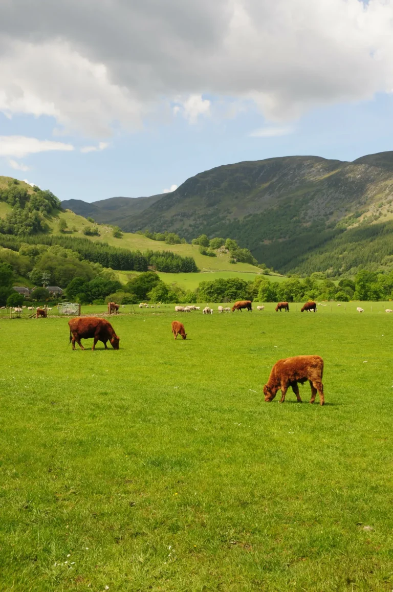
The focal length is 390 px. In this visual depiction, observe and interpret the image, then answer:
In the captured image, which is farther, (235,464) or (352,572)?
(235,464)

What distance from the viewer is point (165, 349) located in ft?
112

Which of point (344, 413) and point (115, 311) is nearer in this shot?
point (344, 413)

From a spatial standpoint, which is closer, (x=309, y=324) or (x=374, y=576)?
(x=374, y=576)

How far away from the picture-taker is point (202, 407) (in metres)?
16.0

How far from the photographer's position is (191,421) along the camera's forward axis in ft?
45.8

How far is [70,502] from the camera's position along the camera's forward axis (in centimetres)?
834

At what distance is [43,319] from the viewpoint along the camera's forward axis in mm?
64312

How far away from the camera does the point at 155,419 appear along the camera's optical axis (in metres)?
14.0

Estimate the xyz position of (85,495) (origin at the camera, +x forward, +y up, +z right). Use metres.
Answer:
(8.68, -4.48, -2.50)

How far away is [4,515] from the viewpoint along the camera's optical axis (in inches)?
303

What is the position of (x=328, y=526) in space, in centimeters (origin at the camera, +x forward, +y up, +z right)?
(757, -453, 259)

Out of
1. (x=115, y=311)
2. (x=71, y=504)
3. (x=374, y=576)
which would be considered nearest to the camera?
(x=374, y=576)

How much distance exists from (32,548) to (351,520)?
20.1 feet

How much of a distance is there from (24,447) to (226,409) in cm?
784

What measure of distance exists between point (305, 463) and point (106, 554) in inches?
230

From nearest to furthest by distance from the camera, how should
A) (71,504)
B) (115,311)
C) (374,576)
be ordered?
(374,576)
(71,504)
(115,311)

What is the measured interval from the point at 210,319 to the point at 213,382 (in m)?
40.5

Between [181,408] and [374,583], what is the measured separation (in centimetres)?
1014

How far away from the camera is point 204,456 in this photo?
35.4ft

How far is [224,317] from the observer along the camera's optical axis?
6456cm

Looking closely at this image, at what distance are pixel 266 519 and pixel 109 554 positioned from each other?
3136 mm

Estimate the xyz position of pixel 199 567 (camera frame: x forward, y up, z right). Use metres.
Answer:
(6.45, -4.54, 0.05)
